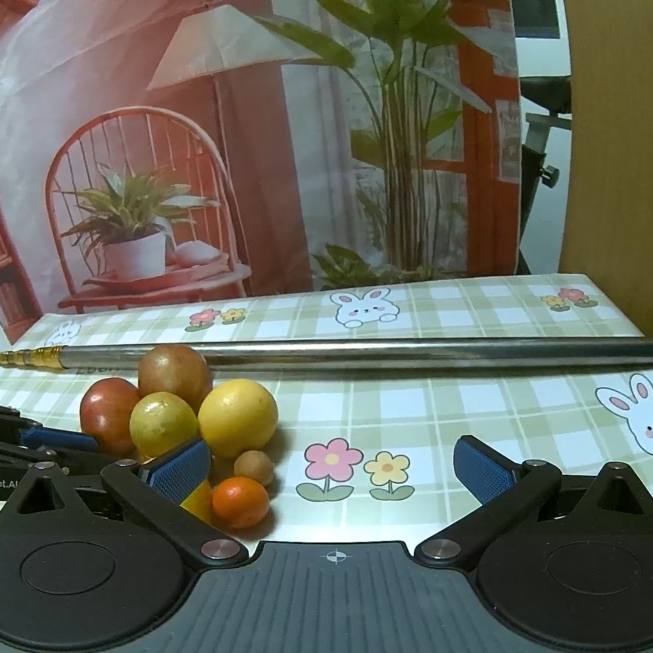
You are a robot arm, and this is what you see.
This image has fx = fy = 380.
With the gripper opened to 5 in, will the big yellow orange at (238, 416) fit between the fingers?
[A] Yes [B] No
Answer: [A] Yes
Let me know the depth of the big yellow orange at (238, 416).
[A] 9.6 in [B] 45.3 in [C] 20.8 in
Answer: [A] 9.6 in
